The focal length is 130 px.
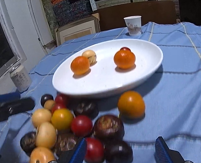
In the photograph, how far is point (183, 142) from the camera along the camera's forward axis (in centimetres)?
11.4

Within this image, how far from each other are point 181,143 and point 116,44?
32.8cm

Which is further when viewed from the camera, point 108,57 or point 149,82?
point 108,57

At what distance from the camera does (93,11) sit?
1364mm

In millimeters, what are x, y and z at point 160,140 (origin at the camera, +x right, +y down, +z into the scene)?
(53, 51, 95)

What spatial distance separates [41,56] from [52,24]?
492mm

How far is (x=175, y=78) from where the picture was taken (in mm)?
218

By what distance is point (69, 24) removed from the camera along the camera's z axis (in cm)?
150.9

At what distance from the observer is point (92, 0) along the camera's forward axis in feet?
4.277

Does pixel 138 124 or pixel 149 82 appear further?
pixel 149 82

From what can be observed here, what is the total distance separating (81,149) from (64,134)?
73 mm

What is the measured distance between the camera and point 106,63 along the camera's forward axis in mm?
325

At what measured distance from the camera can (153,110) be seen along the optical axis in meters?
0.174

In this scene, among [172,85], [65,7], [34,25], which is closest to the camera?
[172,85]

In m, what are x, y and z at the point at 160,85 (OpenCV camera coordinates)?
(0.107, 0.005, 0.214)

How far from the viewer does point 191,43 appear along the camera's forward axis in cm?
34.1

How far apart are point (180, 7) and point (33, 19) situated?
5.354 ft

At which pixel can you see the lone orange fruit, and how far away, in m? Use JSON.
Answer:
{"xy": [131, 104], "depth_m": 0.161}
